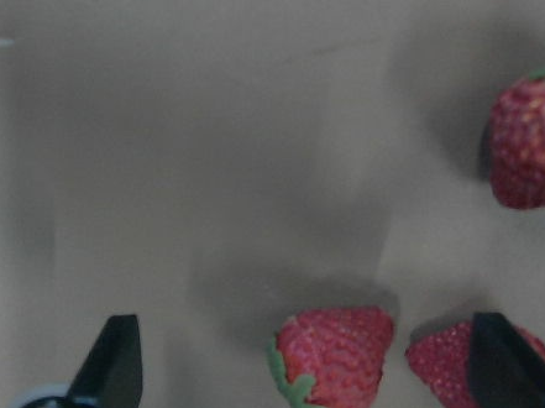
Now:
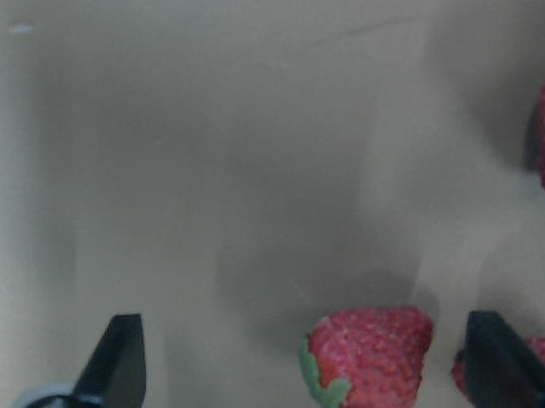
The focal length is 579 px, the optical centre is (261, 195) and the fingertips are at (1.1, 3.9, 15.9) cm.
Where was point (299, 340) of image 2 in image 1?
[267, 338]
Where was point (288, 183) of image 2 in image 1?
[258, 191]
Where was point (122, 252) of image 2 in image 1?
[97, 254]
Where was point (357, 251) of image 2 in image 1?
[323, 254]
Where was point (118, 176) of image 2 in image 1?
[94, 182]
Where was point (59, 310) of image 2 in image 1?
[35, 311]
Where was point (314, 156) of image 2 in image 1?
[283, 166]
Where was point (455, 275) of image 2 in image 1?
[414, 276]
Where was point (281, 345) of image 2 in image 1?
[249, 343]
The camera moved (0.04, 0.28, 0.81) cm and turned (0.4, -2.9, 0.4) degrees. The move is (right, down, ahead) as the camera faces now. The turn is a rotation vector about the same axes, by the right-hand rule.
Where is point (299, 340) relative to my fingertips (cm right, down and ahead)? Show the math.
Same point in image 1: (267, 338)
Lens distortion: small
Corrected for the turn = (267, 338) rotated by (-0.4, 2.9, -0.4) degrees = (297, 342)
Shift in x = 297 - 299 = -2 px, too small to triangulate
Depth by eye: about 16.5 cm
Right of the camera = (x - centre x) * depth / focal length = (299 - 261) * 16.5 / 579 = 1.1 cm
Down from the camera = (y - centre y) * depth / focal length = (340 - 195) * 16.5 / 579 = 4.1 cm
From the fingertips = (right, down, depth) - fingertips = (1.1, 4.1, 16.5) - (1.1, 3.9, 15.9) = (0.0, 0.2, 0.6) cm
Between the fingers? maybe
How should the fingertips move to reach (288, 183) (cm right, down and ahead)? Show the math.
Same point in image 1: (258, 191)
Lens distortion: small
Corrected for the turn = (258, 191) rotated by (-0.4, 2.9, -0.4) degrees = (287, 195)
Shift in y = 195 - 183 = 12 px
Pixels from centre = 195 - 195 = 0 px
Depth = (focal length * move down - pixels from centre * move ahead) / shift = (579 * 0.28 - 0 * 0.81) / 12 = (162.12 - 0) / 12 = 162.12 / 12 = 13.5 cm
Right of the camera = (x - centre x) * depth / focal length = (288 - 261) * 13.5 / 579 = 0.6 cm
Down from the camera = (y - centre y) * depth / focal length = (183 - 195) * 13.5 / 579 = -0.3 cm
From the fingertips = (right, down, depth) - fingertips = (0.6, -0.3, 13.5) - (1.1, 3.9, 15.9) = (-0.5, -4.2, -2.4) cm
Between the fingers? no
